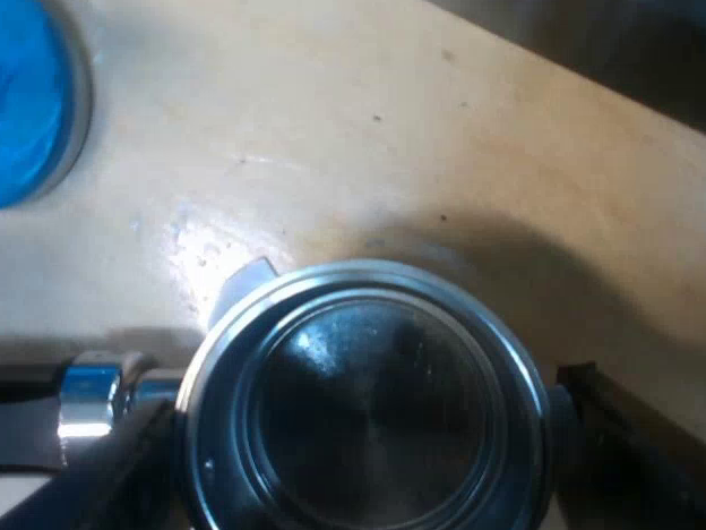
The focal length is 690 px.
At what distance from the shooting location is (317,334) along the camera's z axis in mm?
124

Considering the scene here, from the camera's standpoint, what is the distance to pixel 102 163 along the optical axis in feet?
0.498

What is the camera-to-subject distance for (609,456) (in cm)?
9.6

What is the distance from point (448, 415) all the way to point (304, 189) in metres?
0.055

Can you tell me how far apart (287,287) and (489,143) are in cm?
5.3

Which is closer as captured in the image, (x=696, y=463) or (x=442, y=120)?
(x=696, y=463)

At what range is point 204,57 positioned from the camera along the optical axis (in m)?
0.145

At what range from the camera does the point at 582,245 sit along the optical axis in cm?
13.6

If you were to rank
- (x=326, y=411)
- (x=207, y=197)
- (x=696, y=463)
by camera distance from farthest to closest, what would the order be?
(x=207, y=197) > (x=326, y=411) > (x=696, y=463)

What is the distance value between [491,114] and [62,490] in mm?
99

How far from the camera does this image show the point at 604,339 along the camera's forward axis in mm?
137

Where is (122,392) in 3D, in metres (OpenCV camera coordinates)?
(-0.045, 0.025, 0.136)

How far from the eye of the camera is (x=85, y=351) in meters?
0.158

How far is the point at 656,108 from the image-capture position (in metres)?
0.130

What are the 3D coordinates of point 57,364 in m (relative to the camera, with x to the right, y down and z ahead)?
(-0.060, 0.020, 0.143)

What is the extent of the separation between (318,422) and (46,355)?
0.073 meters

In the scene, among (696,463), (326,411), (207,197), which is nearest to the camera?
(696,463)

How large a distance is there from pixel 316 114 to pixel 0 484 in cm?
11.6

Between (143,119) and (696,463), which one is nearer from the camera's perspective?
(696,463)

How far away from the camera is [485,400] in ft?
0.397

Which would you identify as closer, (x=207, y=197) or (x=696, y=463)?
(x=696, y=463)

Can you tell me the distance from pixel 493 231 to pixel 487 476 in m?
0.048

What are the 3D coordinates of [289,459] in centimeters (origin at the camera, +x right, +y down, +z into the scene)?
(-1.2, 3.5, 12.5)
